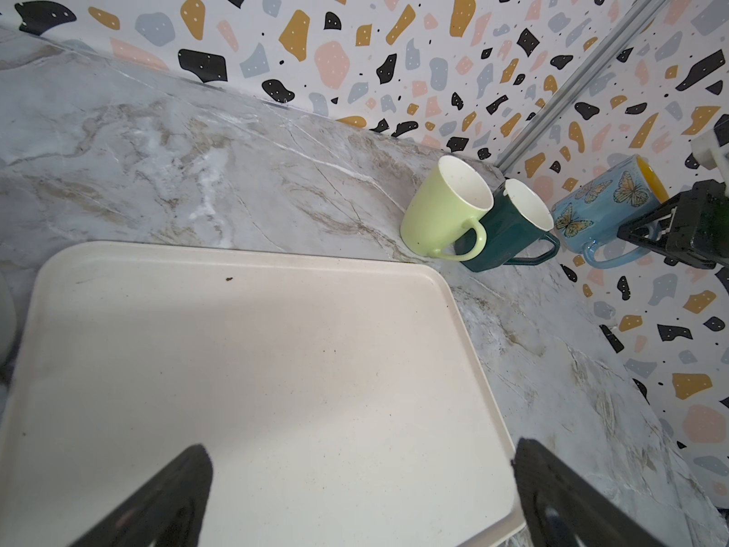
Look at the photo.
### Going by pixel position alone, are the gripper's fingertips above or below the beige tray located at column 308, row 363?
Below.

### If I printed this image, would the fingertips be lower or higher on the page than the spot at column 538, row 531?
Higher.

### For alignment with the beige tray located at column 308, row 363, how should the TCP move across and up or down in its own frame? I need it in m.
0.050 meters to the left, then 0.091 meters down.

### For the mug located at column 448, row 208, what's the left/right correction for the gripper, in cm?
9.4 centimeters to the right.

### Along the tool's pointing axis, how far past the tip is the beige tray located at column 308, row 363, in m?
About 0.149 meters.

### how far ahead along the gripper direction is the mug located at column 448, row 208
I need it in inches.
About 11.3 inches.

